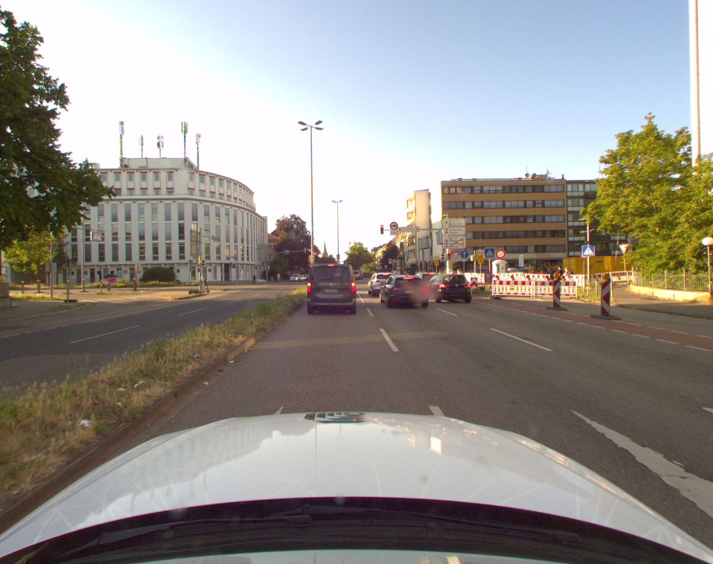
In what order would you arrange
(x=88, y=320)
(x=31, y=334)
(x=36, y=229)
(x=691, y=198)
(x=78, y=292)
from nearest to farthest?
(x=31, y=334) < (x=88, y=320) < (x=36, y=229) < (x=691, y=198) < (x=78, y=292)

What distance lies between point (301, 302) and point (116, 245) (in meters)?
62.6

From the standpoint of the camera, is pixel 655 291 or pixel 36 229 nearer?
pixel 36 229

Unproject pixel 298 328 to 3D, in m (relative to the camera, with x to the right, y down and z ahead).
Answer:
(-1.68, 1.29, 10.27)

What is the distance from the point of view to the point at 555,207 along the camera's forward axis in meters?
72.3

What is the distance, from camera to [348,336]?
9.15m

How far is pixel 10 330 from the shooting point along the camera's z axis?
1160cm

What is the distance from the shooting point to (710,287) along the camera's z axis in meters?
18.1

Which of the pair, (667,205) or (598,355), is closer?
(598,355)

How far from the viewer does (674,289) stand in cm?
1853

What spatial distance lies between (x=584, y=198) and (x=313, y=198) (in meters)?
62.7

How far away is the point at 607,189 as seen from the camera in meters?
24.1

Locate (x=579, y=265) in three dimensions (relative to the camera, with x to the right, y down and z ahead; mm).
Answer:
(26653, -1991, 46907)

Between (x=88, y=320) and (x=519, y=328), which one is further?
(x=88, y=320)

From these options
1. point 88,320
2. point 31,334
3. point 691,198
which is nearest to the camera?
point 31,334

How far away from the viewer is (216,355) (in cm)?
617

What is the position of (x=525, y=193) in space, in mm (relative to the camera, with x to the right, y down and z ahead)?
(31219, -16330, 71733)

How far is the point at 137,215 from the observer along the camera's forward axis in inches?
2546

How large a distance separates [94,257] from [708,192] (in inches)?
3078

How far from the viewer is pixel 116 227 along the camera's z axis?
210ft

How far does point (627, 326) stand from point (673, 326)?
56.7 inches

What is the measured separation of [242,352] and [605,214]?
2374 cm

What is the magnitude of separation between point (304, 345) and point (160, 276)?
63636 mm
